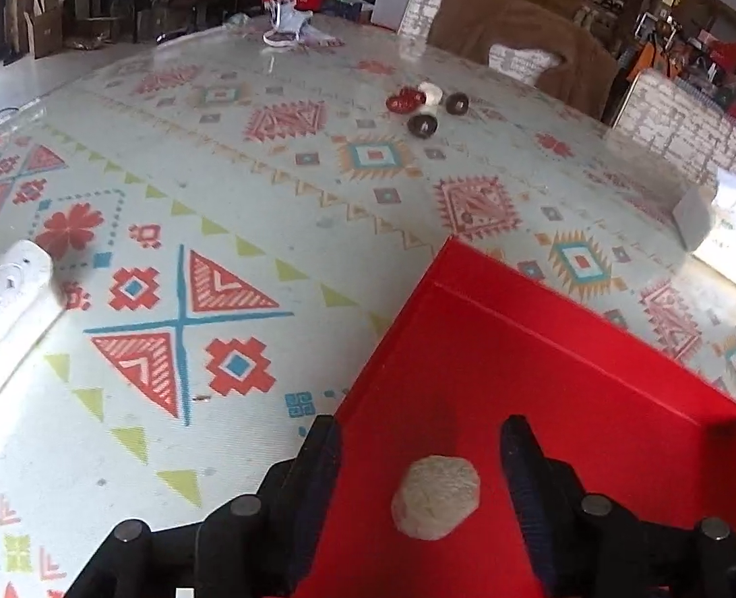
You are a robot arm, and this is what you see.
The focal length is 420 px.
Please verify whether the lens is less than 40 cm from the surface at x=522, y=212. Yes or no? yes
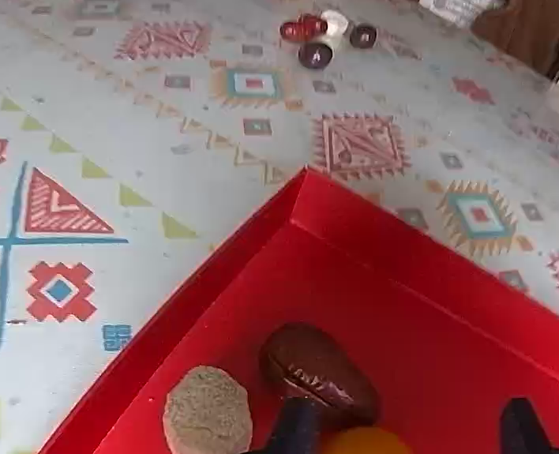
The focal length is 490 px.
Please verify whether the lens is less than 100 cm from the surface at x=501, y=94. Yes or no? yes
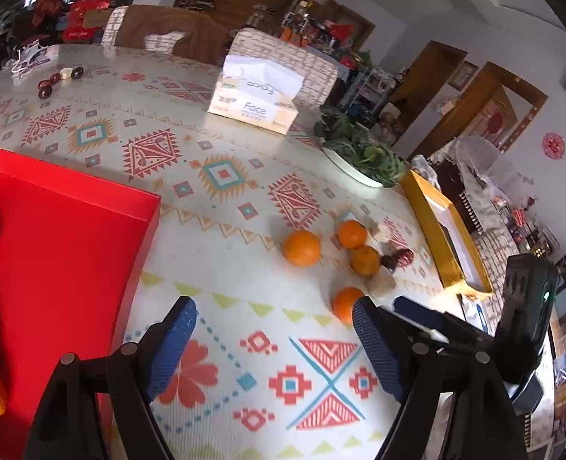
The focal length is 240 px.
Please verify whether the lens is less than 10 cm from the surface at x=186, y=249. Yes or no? no
